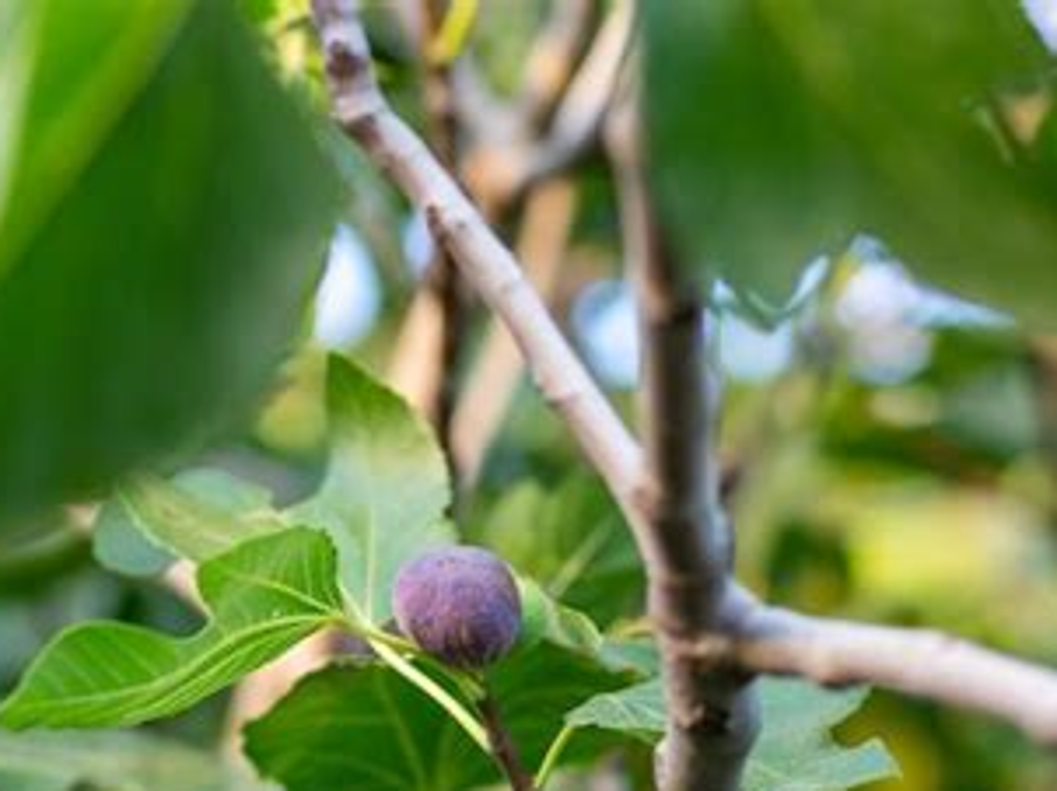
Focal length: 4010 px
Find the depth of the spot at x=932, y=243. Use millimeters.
823 millimeters.
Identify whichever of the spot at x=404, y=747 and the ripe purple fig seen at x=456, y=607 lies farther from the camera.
The spot at x=404, y=747 sits farther back.
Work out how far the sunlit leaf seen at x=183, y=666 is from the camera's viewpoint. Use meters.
1.240 meters.
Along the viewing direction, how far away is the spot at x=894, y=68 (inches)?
32.6 inches.
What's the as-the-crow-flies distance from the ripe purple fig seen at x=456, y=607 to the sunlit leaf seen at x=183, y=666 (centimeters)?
Best guess: 10.3 centimeters.
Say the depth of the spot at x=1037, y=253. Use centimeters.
I'd estimate 82.1 centimeters.
